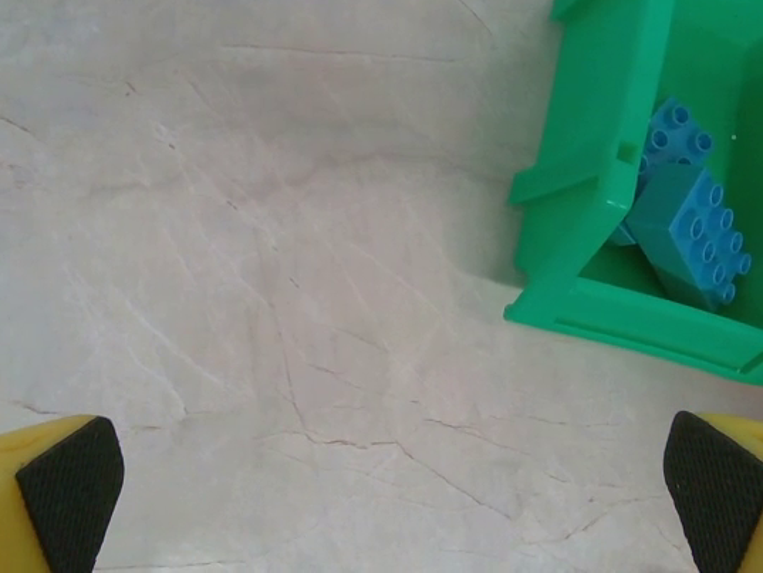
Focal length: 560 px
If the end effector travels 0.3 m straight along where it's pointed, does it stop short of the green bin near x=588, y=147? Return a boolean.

False

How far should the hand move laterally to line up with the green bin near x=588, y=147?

It comes to 3 in right.

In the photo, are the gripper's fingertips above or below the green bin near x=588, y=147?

The gripper's fingertips appear below the green bin near x=588, y=147 in the photo.

